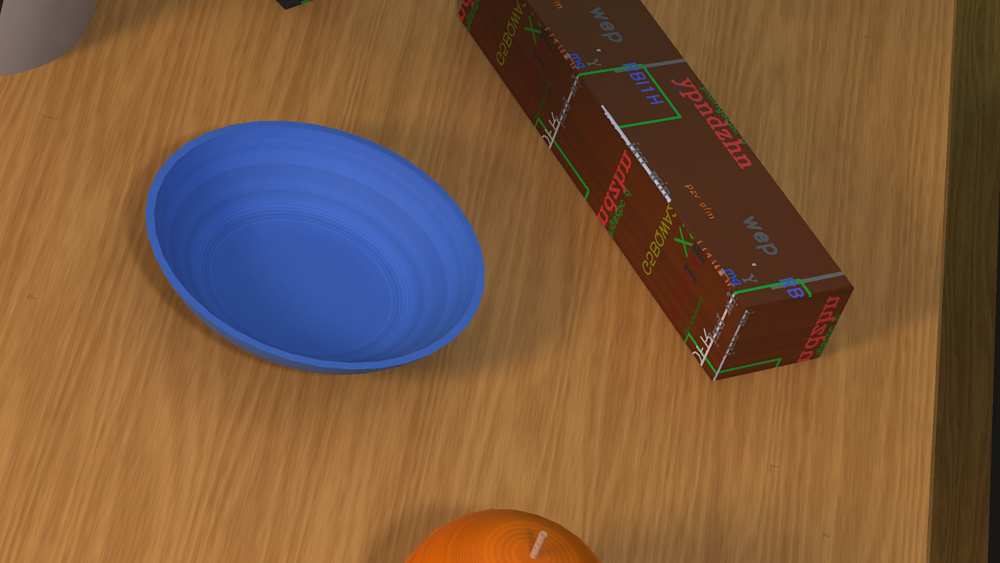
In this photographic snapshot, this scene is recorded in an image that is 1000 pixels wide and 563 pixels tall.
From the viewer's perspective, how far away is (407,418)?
3.727ft

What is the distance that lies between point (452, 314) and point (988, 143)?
1.386 m

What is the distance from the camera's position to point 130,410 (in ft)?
3.620

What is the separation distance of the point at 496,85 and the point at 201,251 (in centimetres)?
16.7

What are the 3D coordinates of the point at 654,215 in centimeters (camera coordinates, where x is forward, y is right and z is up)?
(120.4, 5.5, 2.4)

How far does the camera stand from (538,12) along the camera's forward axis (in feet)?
4.101

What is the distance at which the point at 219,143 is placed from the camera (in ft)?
3.842

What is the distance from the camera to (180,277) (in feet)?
3.718

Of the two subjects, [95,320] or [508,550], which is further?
[95,320]

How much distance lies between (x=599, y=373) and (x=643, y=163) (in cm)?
8.1

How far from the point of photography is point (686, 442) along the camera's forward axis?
3.825 feet

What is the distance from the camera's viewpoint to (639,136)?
1.215 metres

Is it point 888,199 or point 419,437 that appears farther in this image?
point 888,199

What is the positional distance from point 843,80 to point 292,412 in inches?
12.61

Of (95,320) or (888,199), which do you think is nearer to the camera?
(95,320)

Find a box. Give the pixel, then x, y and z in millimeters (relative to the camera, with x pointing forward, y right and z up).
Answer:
[667,178], at (1203, 60, 37)

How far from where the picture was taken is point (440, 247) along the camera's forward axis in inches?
46.29

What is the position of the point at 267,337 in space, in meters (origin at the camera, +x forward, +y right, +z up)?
(1.139, -0.078, -0.019)
